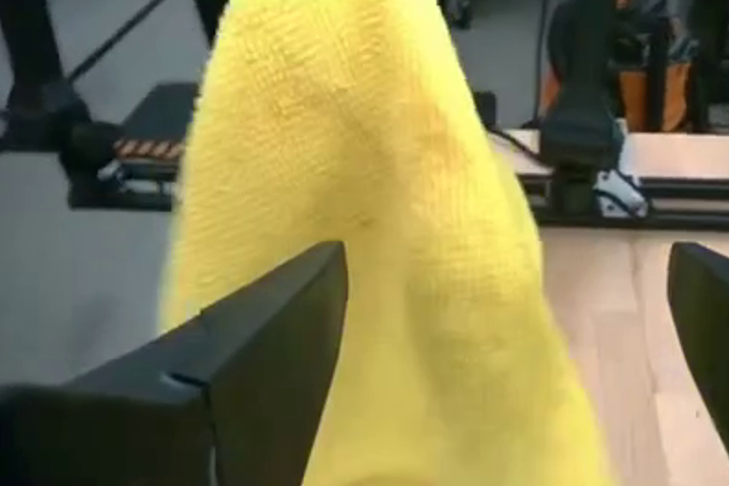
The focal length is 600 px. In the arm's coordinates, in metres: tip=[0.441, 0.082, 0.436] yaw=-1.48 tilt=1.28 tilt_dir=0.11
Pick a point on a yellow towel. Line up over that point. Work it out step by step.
Yellow towel: at (330, 41)
Spot straight below the gripper: below the picture
Gap right in the picture: about -0.032 m
Gap up in the picture: about 0.034 m
Picture right, in the arm's axes = (cos(yaw), sin(yaw)) = (cos(-1.48), sin(-1.48)) = (0.091, -0.996)
Picture up, in the arm's axes = (-sin(yaw), cos(yaw)) = (0.996, 0.091)
Move = gap right * picture right + gap up * picture up = -0.032 * (0.091, -0.996) + 0.034 * (0.996, 0.091) = (0.031, 0.035) m
Goal = tip + move = (0.441, 0.082) + (0.031, 0.035) = (0.472, 0.117) m
Distance to move = sqrt(0.031^2 + 0.035^2) = 0.047 m
Lined up before moving (within 0.02 m)? 0.047 >= 0.02, so no
